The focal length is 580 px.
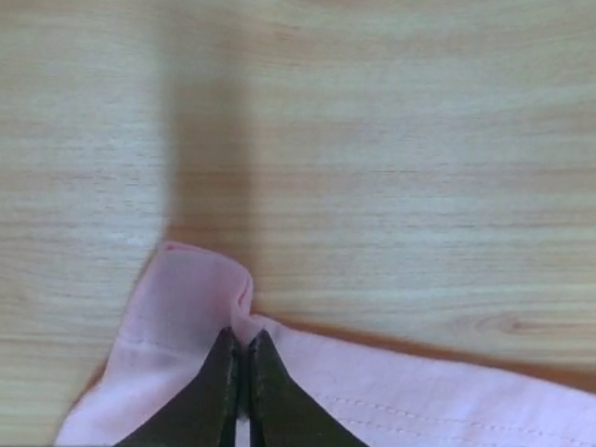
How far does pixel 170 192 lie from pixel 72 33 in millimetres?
40

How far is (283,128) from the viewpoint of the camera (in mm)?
135

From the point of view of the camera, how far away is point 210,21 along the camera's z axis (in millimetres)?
126

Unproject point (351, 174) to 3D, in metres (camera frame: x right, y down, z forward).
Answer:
(0.012, -0.011, 0.139)

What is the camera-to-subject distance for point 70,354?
0.15 m

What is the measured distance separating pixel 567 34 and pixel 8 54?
122 mm

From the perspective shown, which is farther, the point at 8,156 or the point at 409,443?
the point at 409,443

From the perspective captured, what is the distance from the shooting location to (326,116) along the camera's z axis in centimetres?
13.5

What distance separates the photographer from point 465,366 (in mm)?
158

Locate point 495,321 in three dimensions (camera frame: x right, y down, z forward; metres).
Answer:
(0.052, 0.026, 0.155)

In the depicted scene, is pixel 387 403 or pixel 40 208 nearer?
pixel 40 208

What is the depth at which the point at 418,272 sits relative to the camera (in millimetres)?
149

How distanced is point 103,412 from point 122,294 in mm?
36

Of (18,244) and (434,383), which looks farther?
(434,383)

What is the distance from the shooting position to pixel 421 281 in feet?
0.49

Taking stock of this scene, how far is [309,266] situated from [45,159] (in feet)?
0.22

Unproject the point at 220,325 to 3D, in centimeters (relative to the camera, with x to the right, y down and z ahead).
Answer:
(-2.0, 2.7, 14.8)

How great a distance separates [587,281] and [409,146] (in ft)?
0.20

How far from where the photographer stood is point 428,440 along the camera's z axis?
6.44 inches

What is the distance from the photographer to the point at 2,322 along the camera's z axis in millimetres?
144
